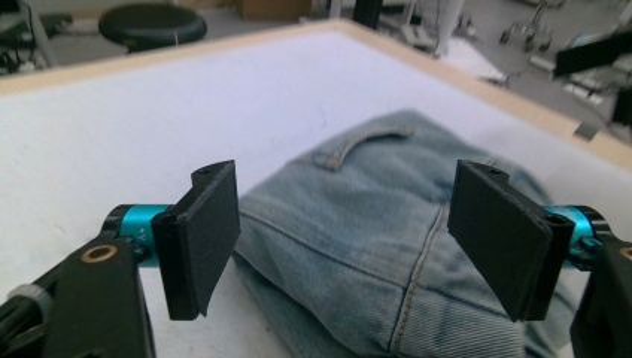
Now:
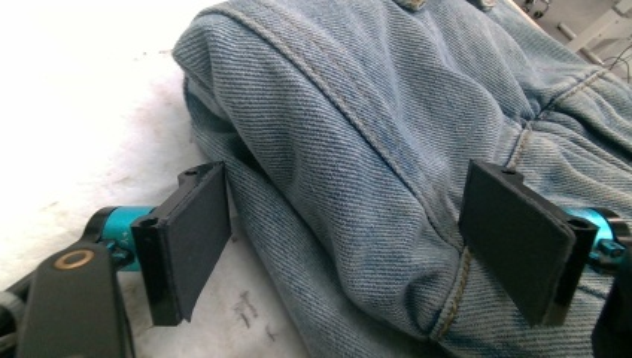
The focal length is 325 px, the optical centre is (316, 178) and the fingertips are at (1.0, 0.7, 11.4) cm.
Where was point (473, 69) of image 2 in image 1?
[391, 182]
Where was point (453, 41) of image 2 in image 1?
[371, 172]
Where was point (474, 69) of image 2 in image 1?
[392, 182]
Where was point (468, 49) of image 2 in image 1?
[383, 173]
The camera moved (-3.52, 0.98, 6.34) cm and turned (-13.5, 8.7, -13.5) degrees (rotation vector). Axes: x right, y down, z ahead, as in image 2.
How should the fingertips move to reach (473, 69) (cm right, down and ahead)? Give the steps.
Match in image 1: (391, 182)
Lens distortion: small
Without the rotation = (391, 182) rotated by (13.5, -8.7, 13.5) degrees = (348, 117)
Parallax in x = 348 − 473 = -125 px
Pixels from centre = 348 − 316 = 32 px
Depth = (focal length × move right − pixels from centre × move ahead) / parallax = (325 × (-3.52) − 32 × 6.34) / (-125) = (-1144 − 202.88) / (-125) = -1346.88 / (-125) = 10.8 cm
Right of the camera = (x − centre x) × depth / focal length = (473 − 316) × 10.8 / 325 = 5.2 cm
Down from the camera = (y − centre y) × depth / focal length = (69 − 178) × 10.8 / 325 = -3.6 cm
Offset = (right, down, depth) − fingertips = (5.2, -3.6, 10.8) − (1.0, 0.7, 11.4) = (4.2, -4.3, -0.6) cm
Between the fingers? no
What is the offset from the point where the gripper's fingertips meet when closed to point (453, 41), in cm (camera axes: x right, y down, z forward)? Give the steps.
Match in image 1: (371, 172)
Lens distortion: small
Without the rotation = (371, 172) rotated by (13.5, -8.7, 13.5) degrees = (331, 102)
Parallax in x = 331 − 453 = -122 px
Pixels from centre = 331 − 316 = 15 px
Depth = (focal length × move right − pixels from centre × move ahead) / parallax = (325 × (-3.52) − 15 × 6.34) / (-122) = (-1144 − 95.1) / (-122) = -1239.1 / (-122) = 10.2 cm
Right of the camera = (x − centre x) × depth / focal length = (453 − 316) × 10.2 / 325 = 4.3 cm
Down from the camera = (y − centre y) × depth / focal length = (41 − 178) × 10.2 / 325 = -4.3 cm
Offset = (right, down, depth) − fingertips = (4.3, -4.3, 10.2) − (1.0, 0.7, 11.4) = (3.3, -5.0, -1.2) cm
Between the fingers? no
